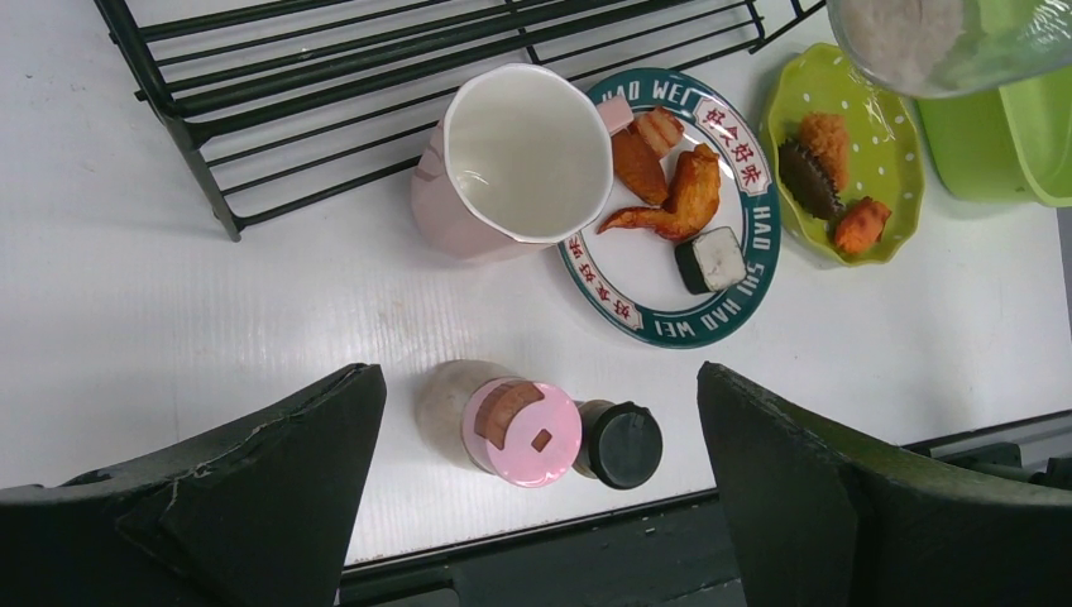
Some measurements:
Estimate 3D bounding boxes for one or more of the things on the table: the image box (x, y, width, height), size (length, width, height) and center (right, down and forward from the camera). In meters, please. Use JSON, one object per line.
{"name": "pink lid jar", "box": [417, 360, 165, 128], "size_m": [0.053, 0.051, 0.108], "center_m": [-0.026, 0.057, 0.287]}

